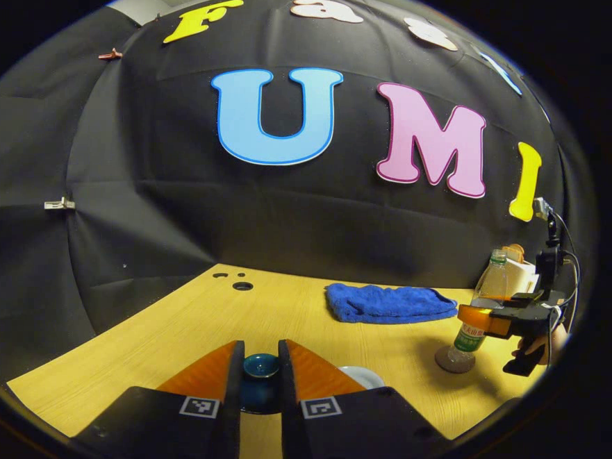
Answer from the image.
the spot at 135,318 range from camera	29.6 centimetres
closer: the spot at 277,180 or the spot at 182,314	The spot at 182,314
3D dist the spot at 277,180 to the spot at 182,314	41.9 centimetres
depth to the spot at 244,128	48.0 centimetres
est. distance the spot at 244,128 to the spot at 253,125	2.5 centimetres
